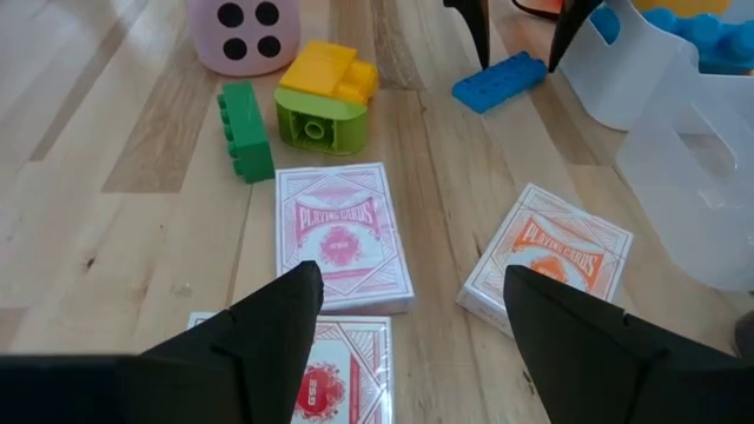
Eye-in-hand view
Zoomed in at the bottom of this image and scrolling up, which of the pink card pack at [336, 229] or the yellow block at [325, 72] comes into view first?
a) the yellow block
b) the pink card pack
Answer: b
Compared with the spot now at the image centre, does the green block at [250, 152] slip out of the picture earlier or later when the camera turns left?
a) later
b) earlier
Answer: a
